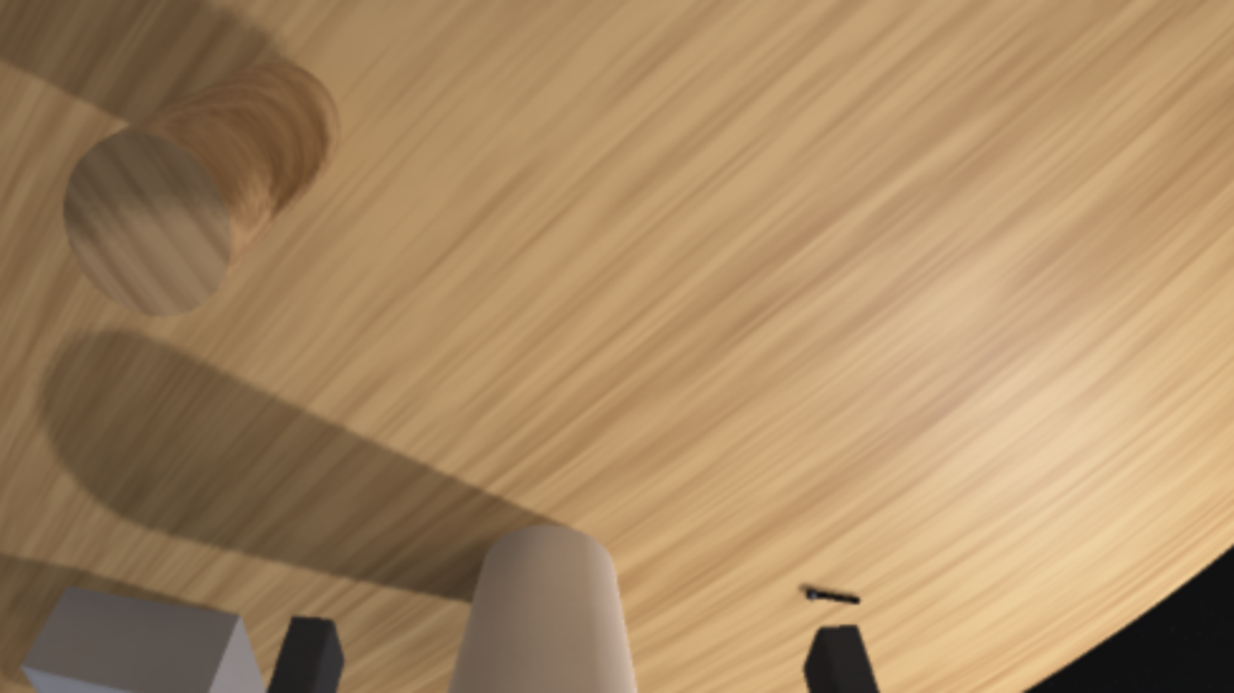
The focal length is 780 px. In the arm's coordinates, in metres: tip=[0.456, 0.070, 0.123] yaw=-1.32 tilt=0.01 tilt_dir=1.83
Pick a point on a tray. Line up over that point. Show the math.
Tray: at (145, 666)
Spot straight below the gripper: (578, 365)
Gap right in the picture ~ -0.164 m
Gap up in the picture ~ -0.119 m
Picture right, in the arm's axes = (cos(yaw), sin(yaw)) = (cos(-1.32), sin(-1.32)) = (0.248, -0.969)
Picture up, in the arm's axes = (-sin(yaw), cos(yaw)) = (0.969, 0.248)
Move = gap right * picture right + gap up * picture up = -0.164 * (0.248, -0.969) + (-0.119) * (0.969, 0.248) = (-0.156, 0.129) m
Target = tip + move = (0.456, 0.070) + (-0.156, 0.129) = (0.300, 0.199) m
Length of the move = sqrt((-0.156)**2 + 0.129**2) = 0.202 m
Lined up before moving (within 0.02 m)? 0.202 >= 0.02, so no
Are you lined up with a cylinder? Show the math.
Cylinder: at (198, 185)
Spot straight below the gripper: (578, 365)
Gap right in the picture ~ -0.068 m
Gap up in the picture ~ 0.078 m
Picture right, in the arm's axes = (cos(yaw), sin(yaw)) = (cos(-1.32), sin(-1.32)) = (0.248, -0.969)
Picture up, in the arm's axes = (-sin(yaw), cos(yaw)) = (0.969, 0.248)
Move = gap right * picture right + gap up * picture up = -0.068 * (0.248, -0.969) + 0.078 * (0.969, 0.248) = (0.059, 0.085) m
Target = tip + move = (0.456, 0.070) + (0.059, 0.085) = (0.515, 0.155) m
Length of the move = sqrt(0.059**2 + 0.085**2) = 0.103 m
Lined up (within 0.02 m)? 0.103 >= 0.02, so no
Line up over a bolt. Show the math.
Bolt: at (833, 598)
Spot straight below the gripper: (578, 365)
Gap right in the picture ~ 0.097 m
Gap up in the picture ~ -0.095 m
Picture right, in the arm's axes = (cos(yaw), sin(yaw)) = (cos(-1.32), sin(-1.32)) = (0.248, -0.969)
Picture up, in the arm's axes = (-sin(yaw), cos(yaw)) = (0.969, 0.248)
Move = gap right * picture right + gap up * picture up = 0.097 * (0.248, -0.969) + (-0.095) * (0.969, 0.248) = (-0.068, -0.118) m
Target = tip + move = (0.456, 0.070) + (-0.068, -0.118) = (0.388, -0.048) m
Length of the move = sqrt((-0.068)**2 + (-0.118)**2) = 0.136 m
Lined up before moving (within 0.02 m)? 0.136 >= 0.02, so no
